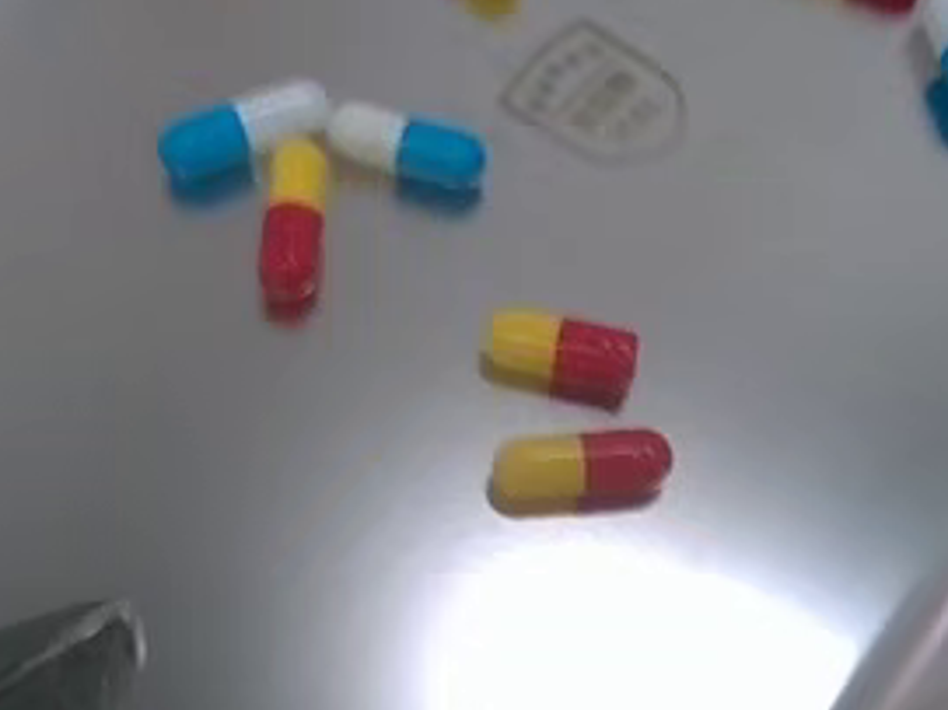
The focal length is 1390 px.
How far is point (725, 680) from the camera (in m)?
0.150
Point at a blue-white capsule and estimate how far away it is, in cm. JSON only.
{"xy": [428, 152], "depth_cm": 17.3}
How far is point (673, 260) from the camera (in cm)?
17.5
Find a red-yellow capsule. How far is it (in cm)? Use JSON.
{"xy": [599, 466], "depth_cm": 15.8}
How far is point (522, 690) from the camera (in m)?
0.149
